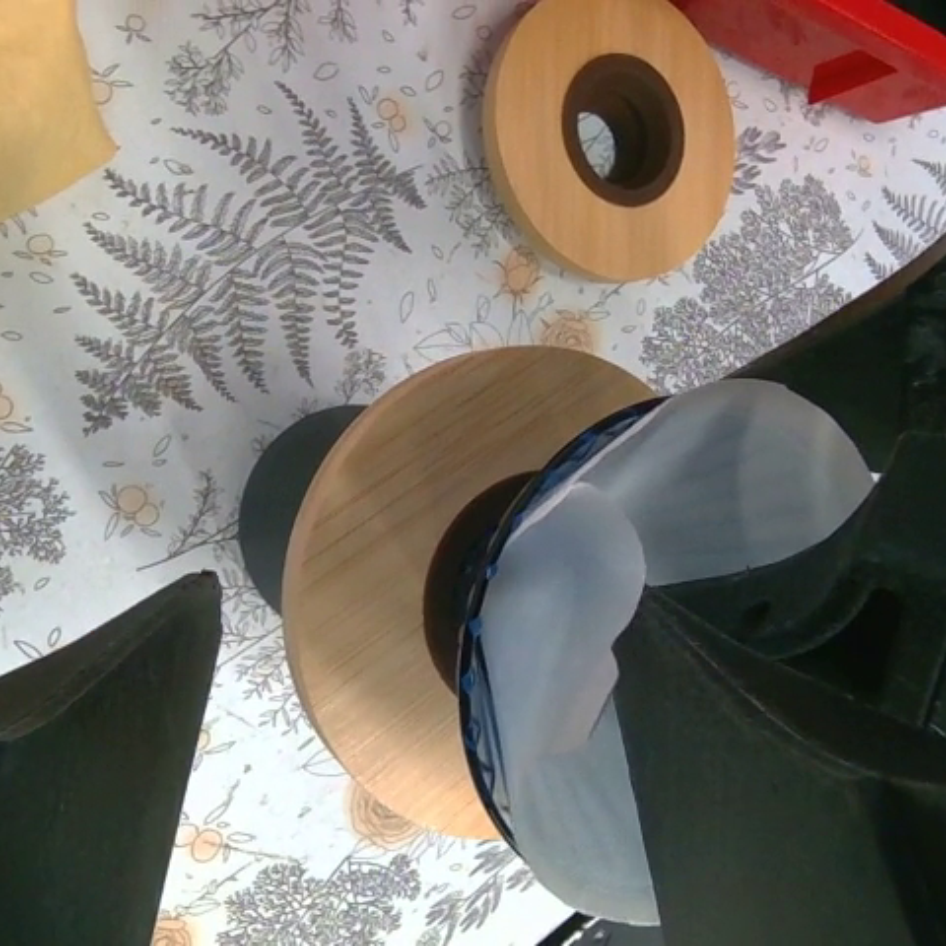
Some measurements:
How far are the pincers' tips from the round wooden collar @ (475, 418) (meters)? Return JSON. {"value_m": 0.056}
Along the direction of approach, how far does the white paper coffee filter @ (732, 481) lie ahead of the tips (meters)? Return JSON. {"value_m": 0.021}
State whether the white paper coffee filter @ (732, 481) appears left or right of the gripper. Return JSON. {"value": "right"}
